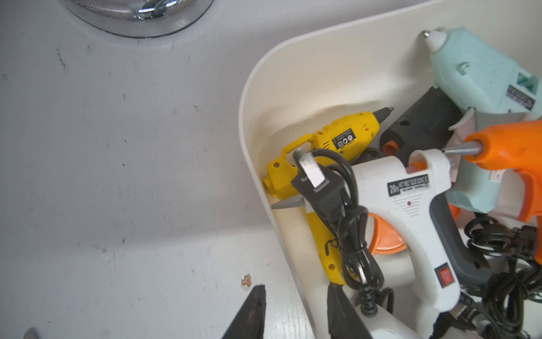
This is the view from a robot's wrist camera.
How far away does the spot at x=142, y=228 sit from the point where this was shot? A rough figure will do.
160 mm
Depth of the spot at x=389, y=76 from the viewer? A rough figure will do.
171 mm
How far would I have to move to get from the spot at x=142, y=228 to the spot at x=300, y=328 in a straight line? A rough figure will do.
160 mm
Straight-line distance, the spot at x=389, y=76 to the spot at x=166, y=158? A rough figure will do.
212 mm
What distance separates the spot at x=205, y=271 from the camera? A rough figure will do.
163 mm
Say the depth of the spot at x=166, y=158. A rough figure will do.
169 mm
